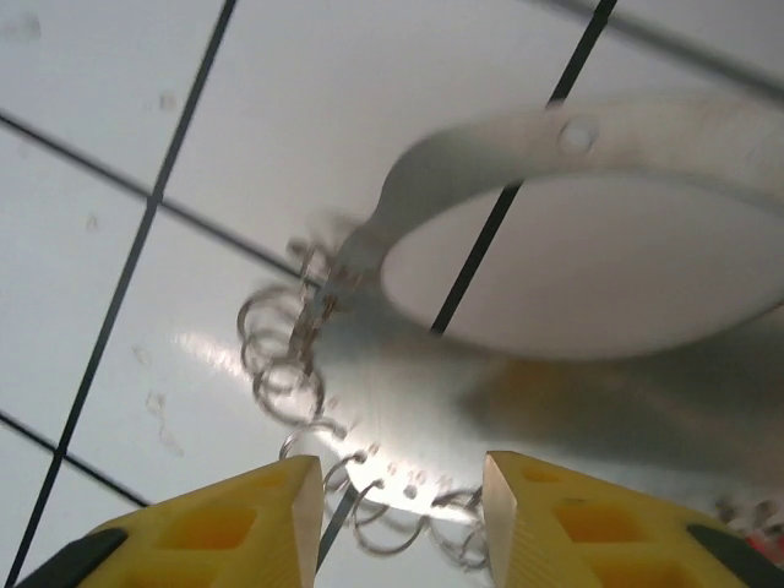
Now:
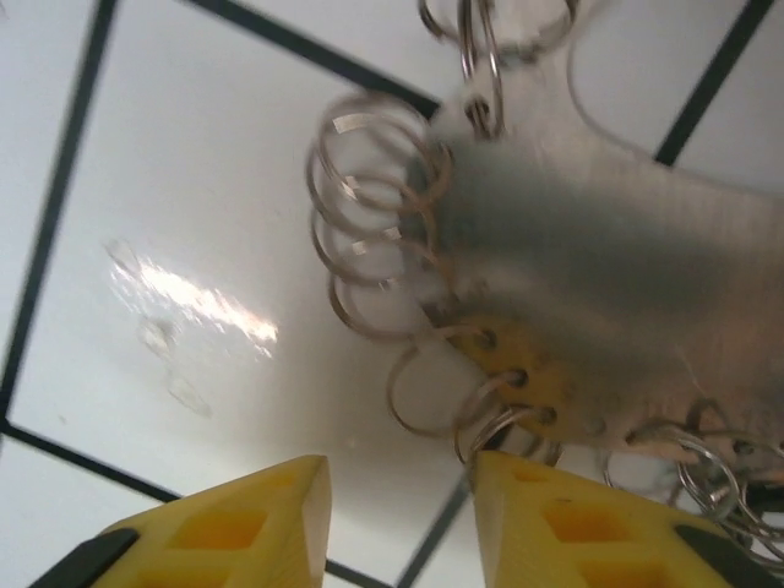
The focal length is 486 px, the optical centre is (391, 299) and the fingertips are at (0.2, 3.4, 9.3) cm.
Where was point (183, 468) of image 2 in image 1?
[165, 491]
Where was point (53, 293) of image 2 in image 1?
[100, 373]
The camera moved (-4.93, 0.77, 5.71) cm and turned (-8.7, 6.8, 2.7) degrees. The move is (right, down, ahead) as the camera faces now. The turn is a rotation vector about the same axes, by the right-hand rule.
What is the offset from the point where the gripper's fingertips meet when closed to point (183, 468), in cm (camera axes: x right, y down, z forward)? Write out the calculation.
Same point in image 1: (165, 491)
Lens distortion: small
With the camera's turn undone = (165, 491) rotated by (8.7, -6.8, -2.7) degrees = (112, 431)
Disparity in x = 112 - 183 = -71 px
Pixels from centre = 112 - 391 = -279 px
Depth = (focal length × move right - pixels from centre × move ahead) / disparity = (486 × (-4.93) - (-279) × 5.71) / (-71) = (-2395.98 - (-1593.09)) / (-71) = -802.89 / (-71) = 11.3 cm
Right of the camera = (x - centre x) × depth / focal length = (183 - 391) × 11.3 / 486 = -4.8 cm
Down from the camera = (y - centre y) × depth / focal length = (468 - 299) × 11.3 / 486 = 3.9 cm
From the fingertips = (right, down, depth) - fingertips = (-4.8, 3.9, 11.3) - (0.2, 3.4, 9.3) = (-5.0, 0.5, 2.0) cm
If I closed now, would that point be between the fingertips? no
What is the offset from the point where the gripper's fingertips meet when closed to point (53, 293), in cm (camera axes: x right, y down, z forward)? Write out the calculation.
Same point in image 1: (100, 373)
Lens distortion: small
With the camera's turn undone = (100, 373) rotated by (8.7, -6.8, -2.7) degrees = (23, 318)
Disparity in x = 23 - 53 = -30 px
Pixels from centre = 23 - 391 = -368 px
Depth = (focal length × move right - pixels from centre × move ahead) / disparity = (486 × (-4.93) - (-368) × 5.71) / (-30) = (-2395.98 - (-2101.28)) / (-30) = -294.7 / (-30) = 9.8 cm
Right of the camera = (x - centre x) × depth / focal length = (53 - 391) × 9.8 / 486 = -6.8 cm
Down from the camera = (y - centre y) × depth / focal length = (293 - 299) × 9.8 / 486 = -0.1 cm
From the fingertips = (right, down, depth) - fingertips = (-6.8, -0.1, 9.8) - (0.2, 3.4, 9.3) = (-7.0, -3.5, 0.5) cm
If I closed now, would that point be between the fingertips? no
